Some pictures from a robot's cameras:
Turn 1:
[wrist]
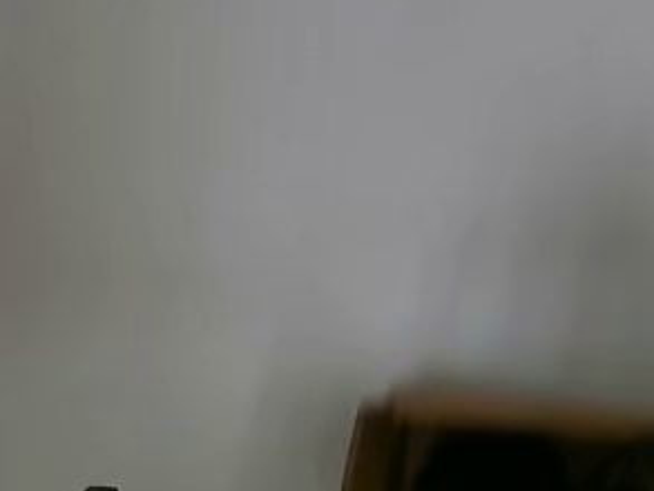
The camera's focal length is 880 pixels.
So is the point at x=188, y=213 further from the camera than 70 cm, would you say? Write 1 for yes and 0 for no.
0

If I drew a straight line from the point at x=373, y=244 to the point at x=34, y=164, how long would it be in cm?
14.6 cm

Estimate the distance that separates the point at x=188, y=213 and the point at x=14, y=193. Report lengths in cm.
7.7 cm

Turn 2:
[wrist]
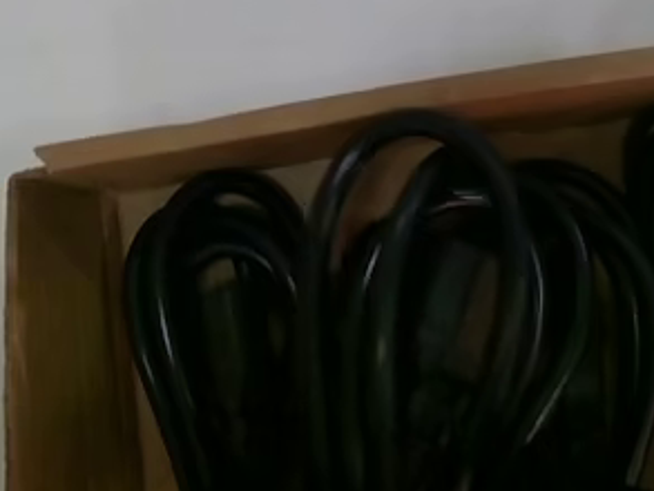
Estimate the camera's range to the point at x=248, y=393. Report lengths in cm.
23.1 cm

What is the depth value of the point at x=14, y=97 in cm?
26.6 cm

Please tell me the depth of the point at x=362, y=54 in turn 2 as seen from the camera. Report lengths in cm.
25.5 cm

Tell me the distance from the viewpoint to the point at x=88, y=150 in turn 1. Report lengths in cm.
36.0 cm

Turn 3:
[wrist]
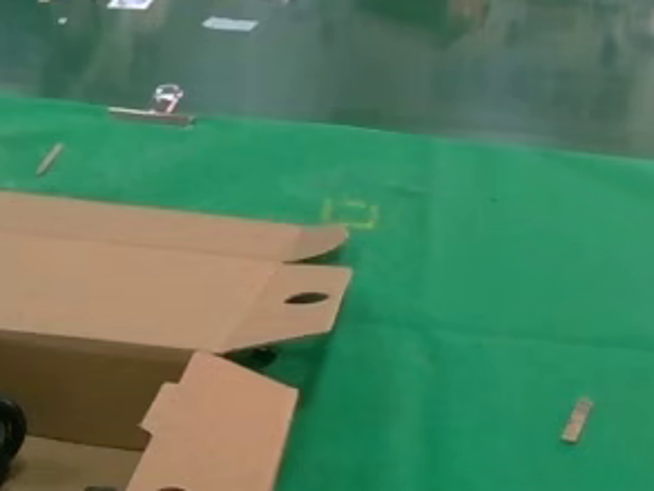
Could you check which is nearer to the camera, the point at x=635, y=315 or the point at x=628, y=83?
The point at x=635, y=315

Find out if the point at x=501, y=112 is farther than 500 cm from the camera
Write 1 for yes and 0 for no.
0

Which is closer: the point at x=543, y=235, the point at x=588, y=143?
The point at x=543, y=235

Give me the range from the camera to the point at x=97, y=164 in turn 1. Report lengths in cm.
35.8 cm

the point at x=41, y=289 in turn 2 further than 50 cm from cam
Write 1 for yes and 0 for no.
0

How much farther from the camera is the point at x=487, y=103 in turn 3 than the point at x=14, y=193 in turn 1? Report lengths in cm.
236.1 cm

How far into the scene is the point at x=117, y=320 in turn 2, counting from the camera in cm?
25.1 cm

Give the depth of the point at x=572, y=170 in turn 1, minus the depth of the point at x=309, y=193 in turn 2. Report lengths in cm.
7.5 cm

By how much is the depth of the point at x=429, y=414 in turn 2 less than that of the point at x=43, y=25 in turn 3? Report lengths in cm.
294.0 cm

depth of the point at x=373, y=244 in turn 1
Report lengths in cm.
32.9 cm

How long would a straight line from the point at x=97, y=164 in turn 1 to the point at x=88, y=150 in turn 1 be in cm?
0.7 cm

